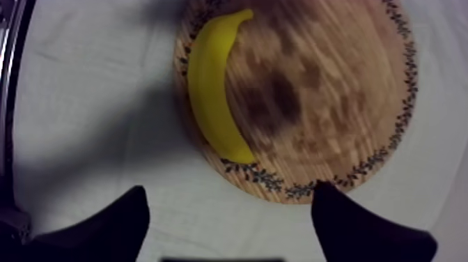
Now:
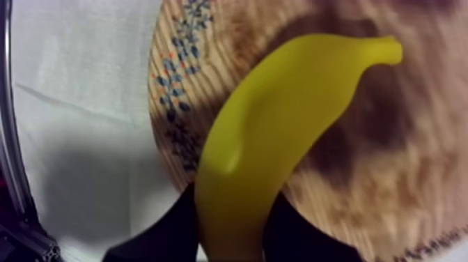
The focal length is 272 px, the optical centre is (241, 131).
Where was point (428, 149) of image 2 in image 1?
[344, 91]
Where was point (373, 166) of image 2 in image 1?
[313, 105]
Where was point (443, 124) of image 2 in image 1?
[350, 74]
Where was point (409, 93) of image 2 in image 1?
[325, 57]
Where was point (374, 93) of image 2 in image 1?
[305, 59]
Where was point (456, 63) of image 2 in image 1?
[349, 37]
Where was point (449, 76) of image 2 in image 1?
[346, 46]
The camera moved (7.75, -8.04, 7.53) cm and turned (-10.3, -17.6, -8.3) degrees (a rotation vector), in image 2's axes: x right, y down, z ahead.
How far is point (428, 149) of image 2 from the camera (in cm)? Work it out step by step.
In image 1: (344, 91)
Lens distortion: too large to triangulate
Estimated depth: about 14.9 cm
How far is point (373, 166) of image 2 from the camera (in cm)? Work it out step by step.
In image 1: (313, 105)
Lens distortion: too large to triangulate
Estimated depth: about 16.0 cm
